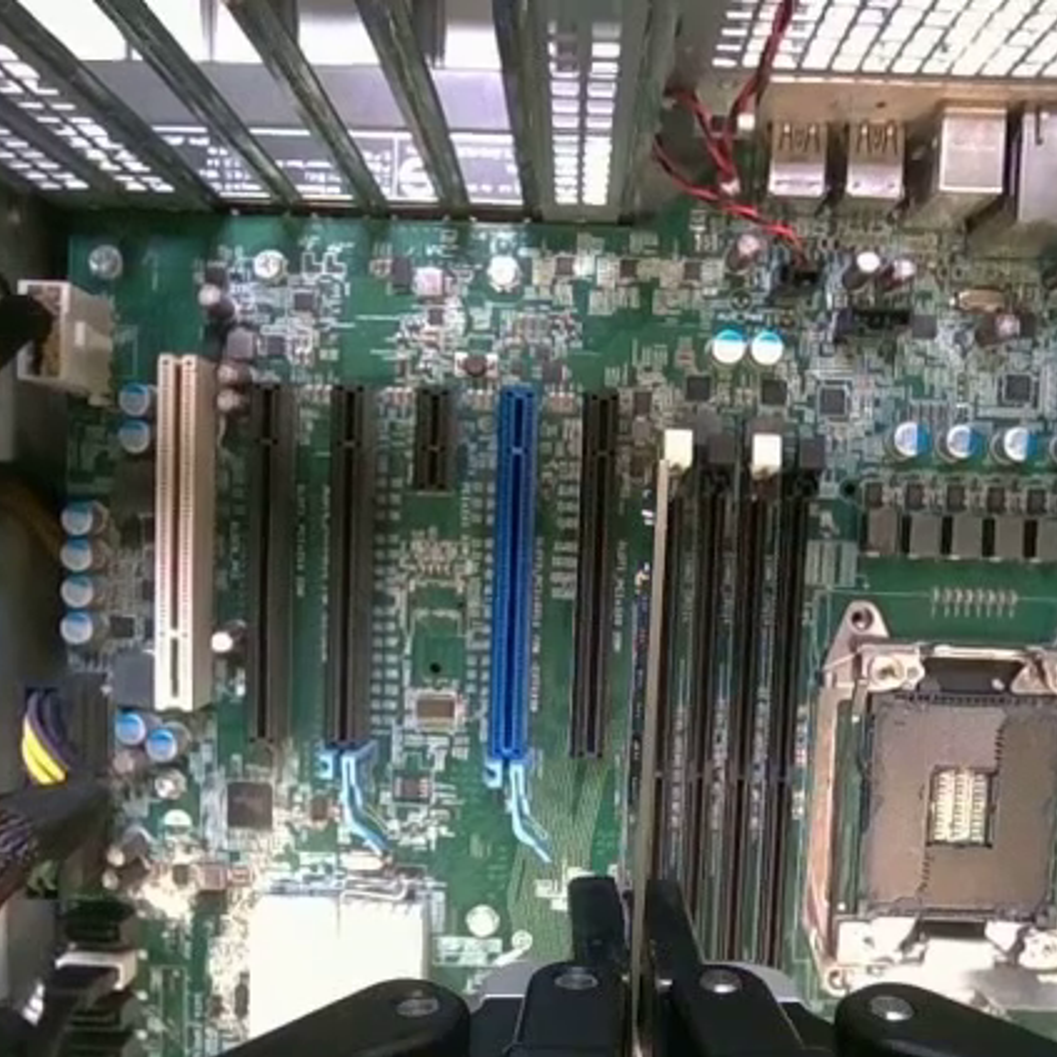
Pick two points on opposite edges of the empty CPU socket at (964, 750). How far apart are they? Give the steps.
Physical span ≈ 7.5 cm
Opposite edges: (956, 938), (969, 644)
Apparent span = √((969 − 956)² + (938 − 644)²) = 294 px
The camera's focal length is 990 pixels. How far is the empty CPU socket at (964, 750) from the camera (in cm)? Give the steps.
Depth = focal length × physical span / apparent span = 990 × 7.5 / 294 = 25.3 cm
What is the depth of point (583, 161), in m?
0.202
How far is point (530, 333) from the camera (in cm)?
24.4
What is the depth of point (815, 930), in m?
0.250
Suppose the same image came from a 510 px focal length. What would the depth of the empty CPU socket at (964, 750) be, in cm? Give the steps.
Depth = focal length × physical span / apparent span = 510 × 7.5 / 294 = 13.0 cm
